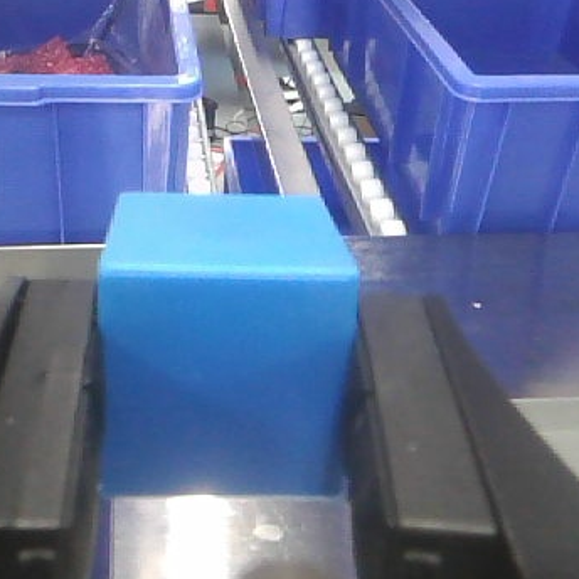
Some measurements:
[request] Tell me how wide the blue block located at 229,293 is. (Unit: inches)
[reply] ~1.3 in
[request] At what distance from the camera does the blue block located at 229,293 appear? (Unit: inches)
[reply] ~4.1 in
